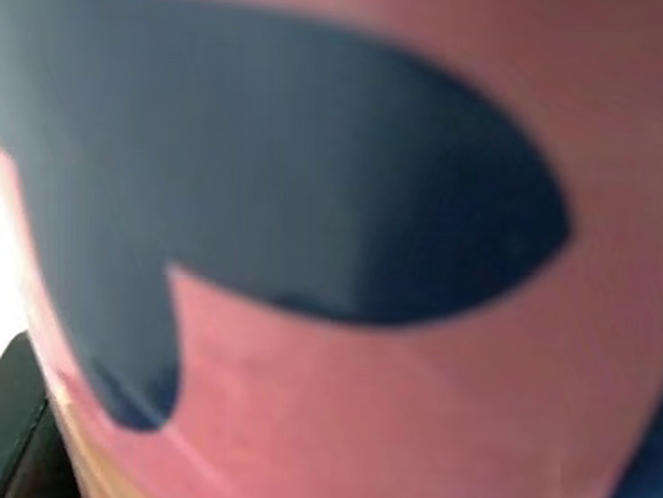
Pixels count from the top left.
range to the spot at (200, 400)	0.05 metres.
nearer of the spot at (11, 470) and the spot at (631, 96)	The spot at (631, 96).
the spot at (563, 277) distance from viewpoint	0.05 metres.
lens-to-spot at (543, 355) distance	0.05 metres.
